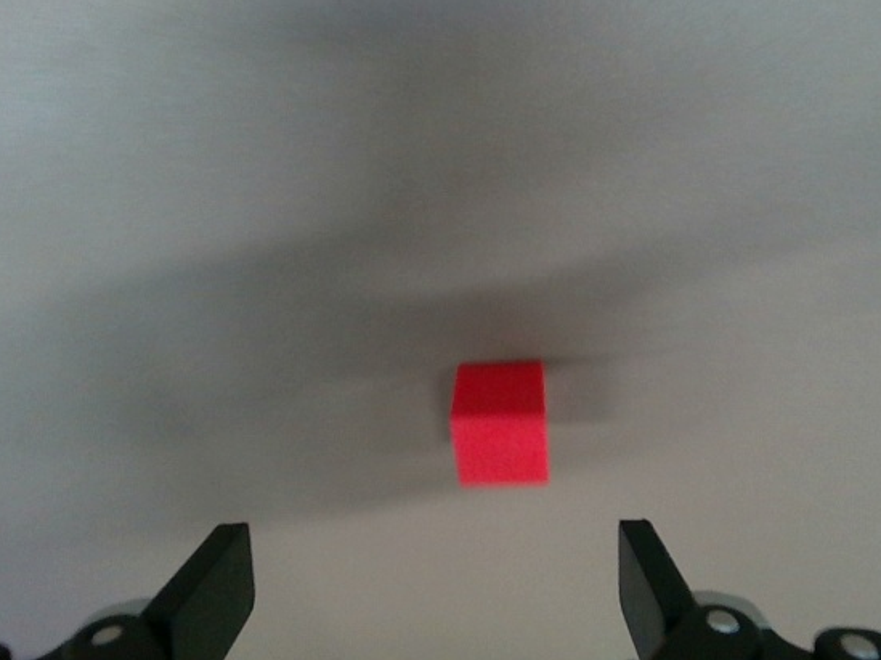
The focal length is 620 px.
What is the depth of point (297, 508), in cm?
31.3
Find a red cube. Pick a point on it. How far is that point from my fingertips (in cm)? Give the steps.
Where the fingertips would meet: pixel (436, 530), depth ~ 16.4 cm
Red cube: pixel (499, 424), depth ~ 23.4 cm
Ahead = object depth - fingertip depth = 23.4 - 16.4 = 7.0 cm
Right of the fingertips ~ 1.9 cm
Down from the fingertips ~ -1.4 cm
Straight-line distance = sqrt(ahead**2 + right**2 + down**2) = sqrt(7.0**2 + 1.9**2 + (-1.4)**2) = 7.4 cm
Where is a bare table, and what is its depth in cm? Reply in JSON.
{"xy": [795, 159], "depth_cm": 21.3}
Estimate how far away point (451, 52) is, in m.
0.204
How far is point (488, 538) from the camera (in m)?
0.314
